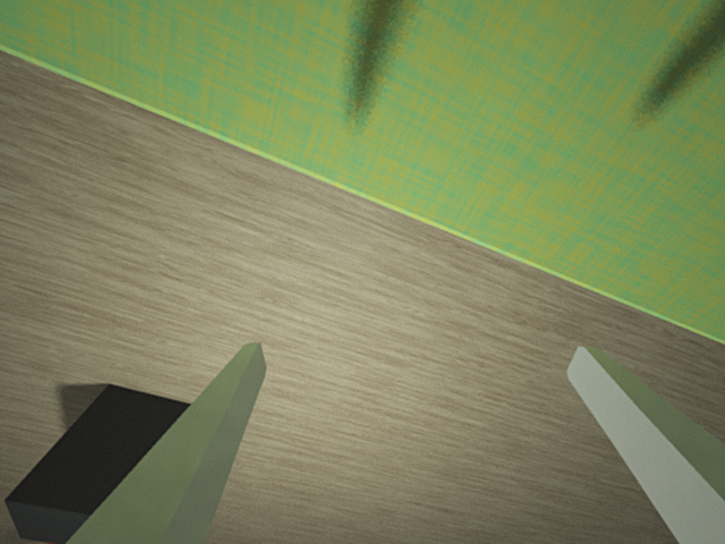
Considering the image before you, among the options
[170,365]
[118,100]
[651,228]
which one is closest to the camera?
[651,228]

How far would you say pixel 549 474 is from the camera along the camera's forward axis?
1.624 m

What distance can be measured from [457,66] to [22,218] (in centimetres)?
137.0

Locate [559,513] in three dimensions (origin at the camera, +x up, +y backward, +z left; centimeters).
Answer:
(-150.0, -185.5, -121.9)

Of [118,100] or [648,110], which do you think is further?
[118,100]

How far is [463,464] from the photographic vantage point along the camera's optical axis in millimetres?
1587

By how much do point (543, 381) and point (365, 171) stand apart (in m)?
1.464

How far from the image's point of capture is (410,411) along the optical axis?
4.505 ft

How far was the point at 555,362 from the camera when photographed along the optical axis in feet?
3.933

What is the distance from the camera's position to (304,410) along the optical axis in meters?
1.381

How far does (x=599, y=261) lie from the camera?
0.122 m

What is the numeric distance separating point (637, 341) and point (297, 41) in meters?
1.532

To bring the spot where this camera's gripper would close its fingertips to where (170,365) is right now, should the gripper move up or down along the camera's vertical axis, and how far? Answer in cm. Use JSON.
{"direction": "down", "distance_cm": 36.5}

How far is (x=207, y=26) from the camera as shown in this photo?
0.086m

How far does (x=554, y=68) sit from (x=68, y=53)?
5.73 inches

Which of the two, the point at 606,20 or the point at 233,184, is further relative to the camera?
the point at 233,184

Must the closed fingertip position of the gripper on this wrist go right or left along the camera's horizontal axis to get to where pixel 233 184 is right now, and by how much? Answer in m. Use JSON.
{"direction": "left", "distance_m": 0.385}

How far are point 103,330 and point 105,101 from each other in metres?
0.839

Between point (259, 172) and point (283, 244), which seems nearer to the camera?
point (259, 172)

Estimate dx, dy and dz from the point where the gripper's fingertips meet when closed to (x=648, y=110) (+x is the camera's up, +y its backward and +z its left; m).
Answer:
(0.074, -0.013, -0.076)

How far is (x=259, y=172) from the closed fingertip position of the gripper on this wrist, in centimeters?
87.6

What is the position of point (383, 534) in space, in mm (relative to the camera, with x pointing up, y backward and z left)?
(-1794, -2046, -143)

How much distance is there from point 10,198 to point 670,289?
1.428 meters

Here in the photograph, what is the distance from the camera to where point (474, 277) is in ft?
3.299

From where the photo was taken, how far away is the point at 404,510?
6.118ft

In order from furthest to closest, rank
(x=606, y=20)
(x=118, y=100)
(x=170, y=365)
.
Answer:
1. (x=170, y=365)
2. (x=118, y=100)
3. (x=606, y=20)

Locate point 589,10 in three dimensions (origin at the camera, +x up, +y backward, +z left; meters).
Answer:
(0.072, -0.083, -0.063)
